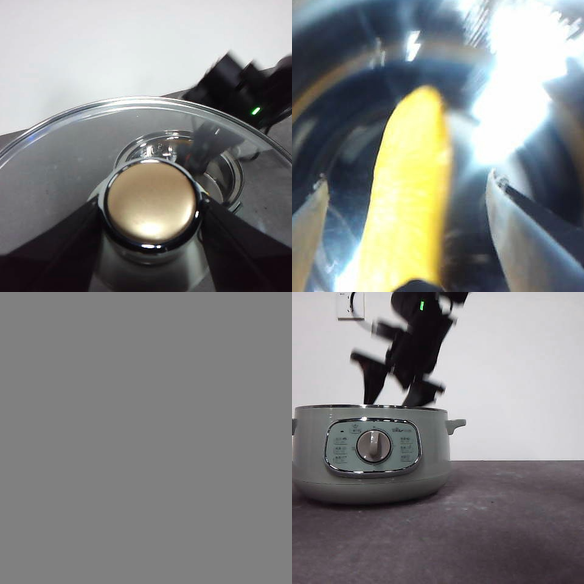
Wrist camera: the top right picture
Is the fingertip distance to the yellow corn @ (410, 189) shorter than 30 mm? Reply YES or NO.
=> NO
